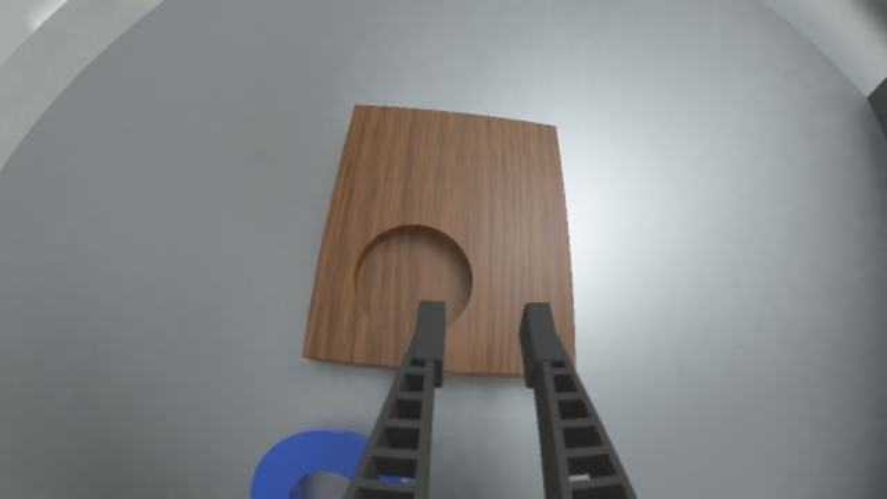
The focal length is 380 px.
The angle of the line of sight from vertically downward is 24 degrees.
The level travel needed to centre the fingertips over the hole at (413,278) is 34mm.
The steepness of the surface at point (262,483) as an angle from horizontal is 0 degrees.
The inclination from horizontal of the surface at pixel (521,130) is 0 degrees.
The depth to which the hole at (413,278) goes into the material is 10mm.
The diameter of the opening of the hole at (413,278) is 51mm.
